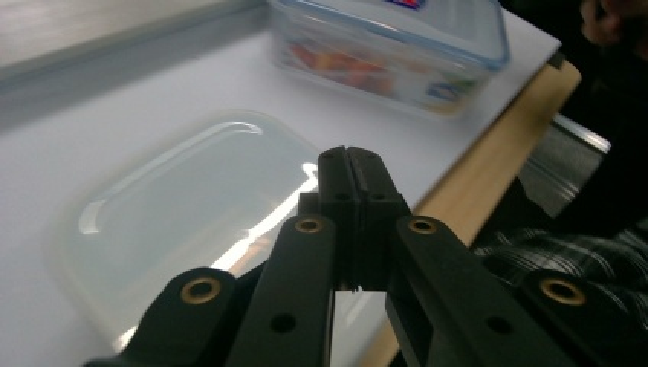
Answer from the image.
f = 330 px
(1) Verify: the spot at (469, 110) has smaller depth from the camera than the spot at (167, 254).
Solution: No.
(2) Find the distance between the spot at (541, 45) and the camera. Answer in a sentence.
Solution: Relative to the camera, the spot at (541, 45) sits at a depth of 0.432 m.
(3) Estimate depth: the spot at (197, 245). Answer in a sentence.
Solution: The spot at (197, 245) is at a depth of 0.194 m.
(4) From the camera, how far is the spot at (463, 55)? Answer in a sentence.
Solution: From where the picture was taken, the spot at (463, 55) is about 0.244 m away.
